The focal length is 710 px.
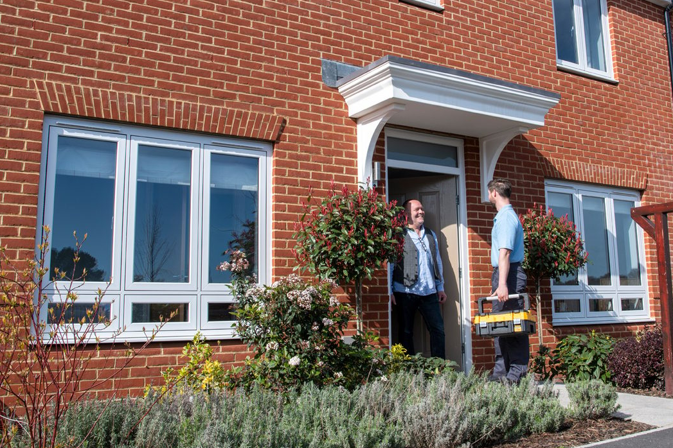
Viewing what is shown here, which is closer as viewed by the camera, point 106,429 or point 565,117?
point 106,429

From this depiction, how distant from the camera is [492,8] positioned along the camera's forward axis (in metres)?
9.05

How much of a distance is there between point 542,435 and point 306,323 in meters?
2.07

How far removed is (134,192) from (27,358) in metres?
3.22

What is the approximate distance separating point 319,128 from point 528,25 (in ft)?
12.4

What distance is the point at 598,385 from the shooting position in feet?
19.7

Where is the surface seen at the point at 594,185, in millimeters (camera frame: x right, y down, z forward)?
(3633, -547, 9782)

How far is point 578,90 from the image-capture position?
9742mm

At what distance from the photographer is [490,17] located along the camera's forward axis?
29.6 ft

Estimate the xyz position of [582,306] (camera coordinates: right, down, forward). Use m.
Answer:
(3.29, 1.11, 9.34)

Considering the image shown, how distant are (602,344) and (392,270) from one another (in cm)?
272

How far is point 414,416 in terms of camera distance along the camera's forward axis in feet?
15.9

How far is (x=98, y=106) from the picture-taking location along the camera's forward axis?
634 cm

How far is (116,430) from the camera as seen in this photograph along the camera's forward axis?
4743 mm

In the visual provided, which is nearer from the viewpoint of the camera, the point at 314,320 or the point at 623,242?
the point at 314,320

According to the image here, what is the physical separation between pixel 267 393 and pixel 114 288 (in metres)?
1.80

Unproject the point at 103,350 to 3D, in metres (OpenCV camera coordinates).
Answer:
(-1.91, 1.04, 6.12)

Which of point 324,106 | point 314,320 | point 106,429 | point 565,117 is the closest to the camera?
point 106,429

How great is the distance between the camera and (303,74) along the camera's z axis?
743 centimetres

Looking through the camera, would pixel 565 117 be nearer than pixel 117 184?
No

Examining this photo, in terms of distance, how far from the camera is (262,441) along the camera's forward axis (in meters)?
4.19

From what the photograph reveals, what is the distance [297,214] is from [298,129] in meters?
0.89

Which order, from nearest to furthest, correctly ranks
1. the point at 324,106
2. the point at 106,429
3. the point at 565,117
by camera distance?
the point at 106,429
the point at 324,106
the point at 565,117
